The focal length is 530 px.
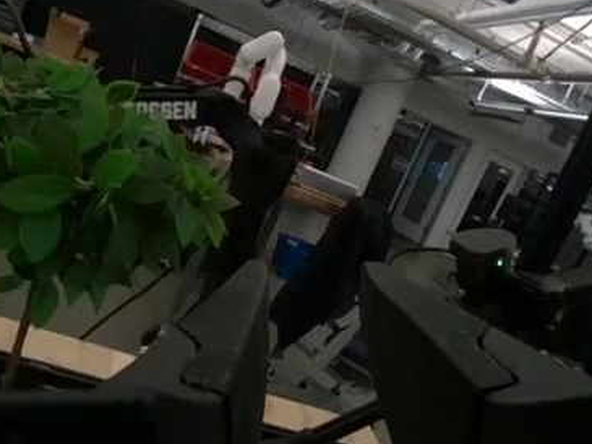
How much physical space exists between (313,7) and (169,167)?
5.254 m

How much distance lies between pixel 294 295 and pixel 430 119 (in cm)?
364.2

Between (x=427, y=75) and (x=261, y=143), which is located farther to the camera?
(x=427, y=75)

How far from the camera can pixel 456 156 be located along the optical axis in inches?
216.50

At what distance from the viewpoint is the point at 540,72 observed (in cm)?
483.3

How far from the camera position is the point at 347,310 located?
7.879ft

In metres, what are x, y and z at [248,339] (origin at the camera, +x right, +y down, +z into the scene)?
(-0.007, 0.016, 0.074)

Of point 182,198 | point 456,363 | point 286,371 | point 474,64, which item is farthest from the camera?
point 474,64

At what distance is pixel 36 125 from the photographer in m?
0.317

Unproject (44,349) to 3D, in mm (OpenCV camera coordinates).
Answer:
(-372, 188, 762)

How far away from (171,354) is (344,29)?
219.70 inches

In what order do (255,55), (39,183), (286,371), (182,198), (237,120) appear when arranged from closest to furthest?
(39,183) → (182,198) → (237,120) → (255,55) → (286,371)

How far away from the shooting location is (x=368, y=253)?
7.518 feet

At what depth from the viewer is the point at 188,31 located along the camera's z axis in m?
4.664

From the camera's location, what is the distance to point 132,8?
4514 millimetres

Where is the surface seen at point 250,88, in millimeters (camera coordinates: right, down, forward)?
(-215, -624, 2418)

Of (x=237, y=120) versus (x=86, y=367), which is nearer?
(x=237, y=120)

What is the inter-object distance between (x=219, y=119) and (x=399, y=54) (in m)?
5.172

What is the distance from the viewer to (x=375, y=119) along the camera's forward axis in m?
5.459

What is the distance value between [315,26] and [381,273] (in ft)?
18.040

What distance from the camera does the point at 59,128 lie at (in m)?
0.319

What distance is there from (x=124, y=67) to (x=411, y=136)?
114.44 inches
